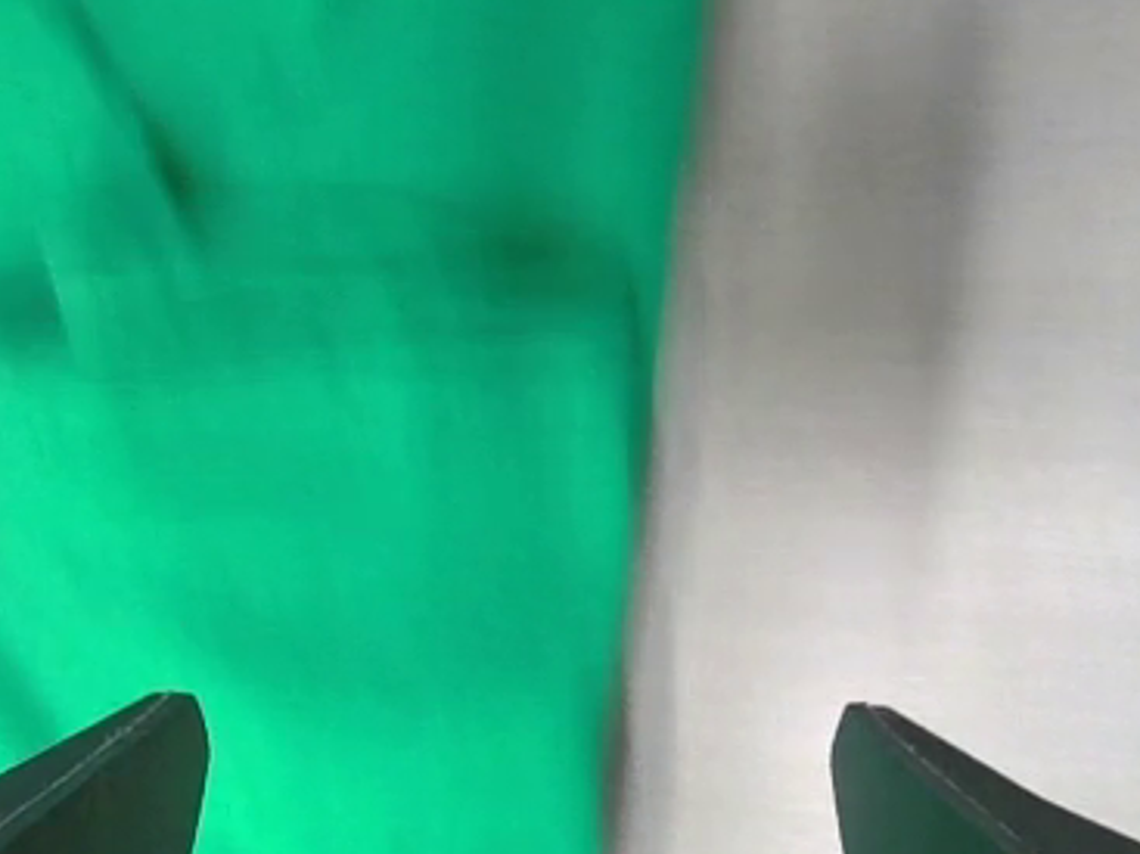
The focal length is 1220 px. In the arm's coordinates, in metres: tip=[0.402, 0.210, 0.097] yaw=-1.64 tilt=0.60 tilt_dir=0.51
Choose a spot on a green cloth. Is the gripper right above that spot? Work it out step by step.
Green cloth: at (178, 203)
Going straight down, the gripper lands at: (671, 524)
Offset right in the image ≈ -0.093 m
Offset up in the image ≈ 0.053 m
Image right, in the arm's axes = (cos(yaw), sin(yaw)) = (cos(-1.64), sin(-1.64)) = (-0.069, -0.998)
Image up, in the arm's axes = (-sin(yaw), cos(yaw)) = (0.998, -0.069)
Move = offset right × image right + offset up × image up = -0.093 × (-0.069, -0.998) + 0.053 × (0.998, -0.069) = (0.059, 0.089) m
New position = tip + move = (0.402, 0.210) + (0.059, 0.089) = (0.461, 0.299) m
Distance to move = √(0.059² + 0.089²) = 0.107 m
Lined up (within 0.02 m)? 0.107 ≥ 0.02, so no
